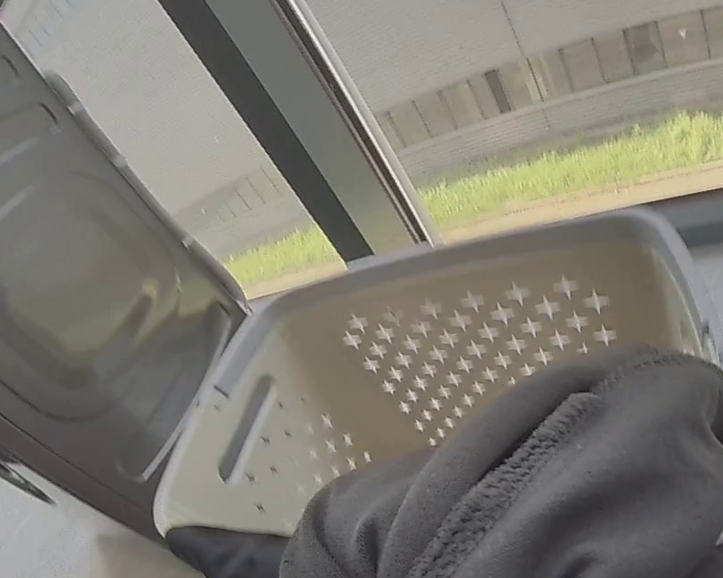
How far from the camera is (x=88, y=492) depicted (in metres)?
0.498

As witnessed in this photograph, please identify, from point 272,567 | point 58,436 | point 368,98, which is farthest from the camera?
point 368,98

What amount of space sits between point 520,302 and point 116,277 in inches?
20.25

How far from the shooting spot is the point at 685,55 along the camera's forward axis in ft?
1.769

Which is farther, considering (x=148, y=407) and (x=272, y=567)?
(x=148, y=407)

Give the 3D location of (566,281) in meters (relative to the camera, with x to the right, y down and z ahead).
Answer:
(0.159, -0.008, 0.345)

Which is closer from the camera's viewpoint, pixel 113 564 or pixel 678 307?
pixel 678 307

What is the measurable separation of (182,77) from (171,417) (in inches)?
23.28

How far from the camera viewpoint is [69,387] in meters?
0.513

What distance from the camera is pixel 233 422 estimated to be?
41.4 cm

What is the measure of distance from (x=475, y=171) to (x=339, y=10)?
1.134ft

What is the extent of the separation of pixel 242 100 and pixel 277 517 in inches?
21.86

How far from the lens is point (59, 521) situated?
1.093 m

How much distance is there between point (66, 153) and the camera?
22.29 inches

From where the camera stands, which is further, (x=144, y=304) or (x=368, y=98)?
(x=368, y=98)

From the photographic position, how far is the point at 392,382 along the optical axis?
1.663 ft

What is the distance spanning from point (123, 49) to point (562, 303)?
2.871 feet

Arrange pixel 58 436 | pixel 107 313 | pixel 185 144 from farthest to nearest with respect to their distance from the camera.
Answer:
pixel 185 144 → pixel 107 313 → pixel 58 436

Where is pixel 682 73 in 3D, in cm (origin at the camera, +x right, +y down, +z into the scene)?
(45.4, -32.7, 55.9)

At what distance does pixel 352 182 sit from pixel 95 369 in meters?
0.480

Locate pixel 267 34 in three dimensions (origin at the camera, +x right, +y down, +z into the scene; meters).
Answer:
(-0.143, -0.380, 0.654)

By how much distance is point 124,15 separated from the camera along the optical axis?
2.389 feet

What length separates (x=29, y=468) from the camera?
45.4 cm
